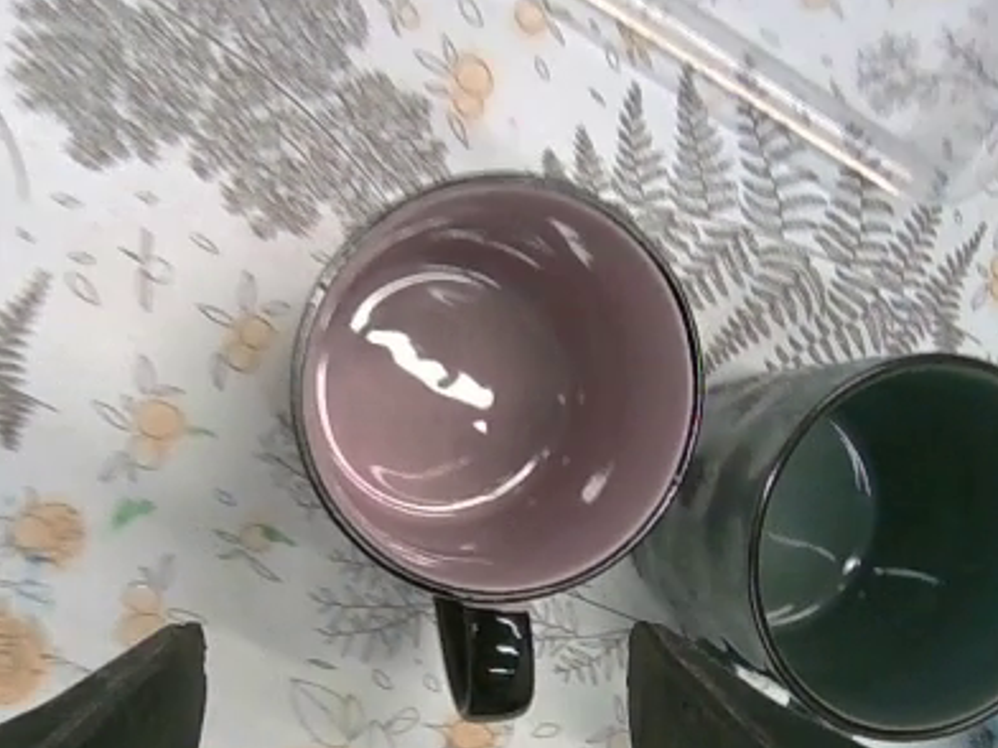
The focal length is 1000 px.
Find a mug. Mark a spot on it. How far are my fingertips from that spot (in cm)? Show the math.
Where the fingertips would meet: at (414, 646), depth ≈ 14.9 cm
Mug: at (500, 352), depth ≈ 28.5 cm
Ahead = object depth - fingertip depth = 28.5 - 14.9 = 13.6 cm
Right of the fingertips ≈ 2.3 cm
Down from the fingertips ≈ -6.6 cm
Total distance = sqrt(ahead^2 + right^2 + down^2) = sqrt(13.6^2 + 2.3^2 + (-6.6)^2) = 15.3 cm
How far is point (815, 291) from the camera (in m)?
0.309
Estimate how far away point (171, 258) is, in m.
0.277
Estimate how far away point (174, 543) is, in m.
0.287
